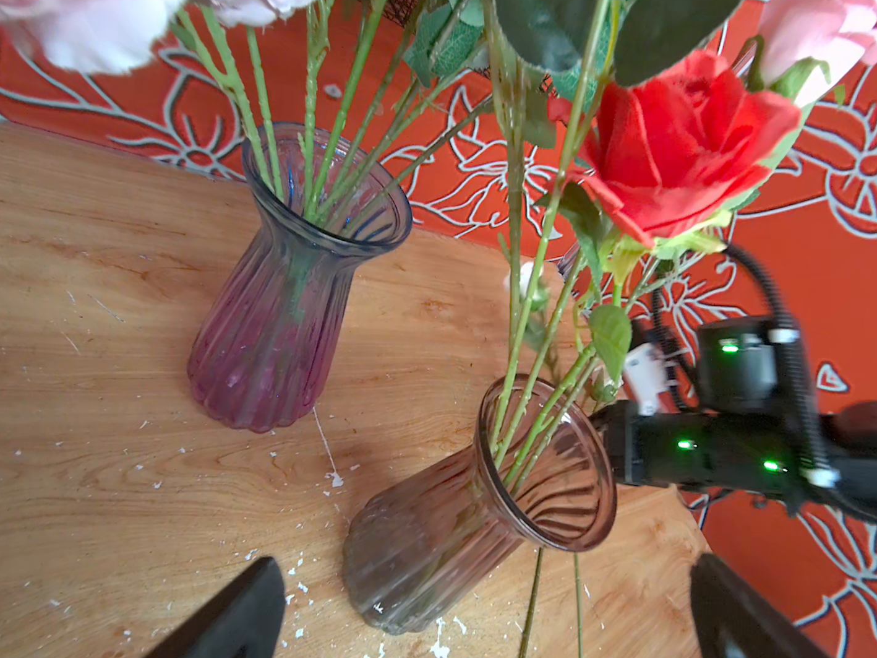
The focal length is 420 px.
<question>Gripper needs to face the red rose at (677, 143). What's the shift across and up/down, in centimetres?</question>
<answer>I'd say 5.7 cm right and 8.1 cm up.</answer>
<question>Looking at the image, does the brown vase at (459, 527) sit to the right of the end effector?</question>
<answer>no</answer>
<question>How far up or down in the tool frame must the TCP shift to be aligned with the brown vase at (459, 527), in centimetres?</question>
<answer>Shift 11.9 cm down.</answer>
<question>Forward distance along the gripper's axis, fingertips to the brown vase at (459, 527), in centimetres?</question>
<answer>It's 11.5 cm.</answer>
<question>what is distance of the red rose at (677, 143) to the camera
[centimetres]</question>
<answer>The depth is 12.0 cm.</answer>
